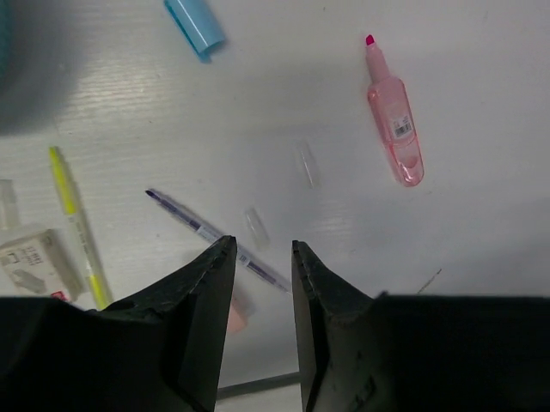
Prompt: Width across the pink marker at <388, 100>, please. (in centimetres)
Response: 2.7cm

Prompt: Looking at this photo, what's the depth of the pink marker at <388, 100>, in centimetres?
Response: 24.2cm

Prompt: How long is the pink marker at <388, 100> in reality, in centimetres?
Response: 11.5cm

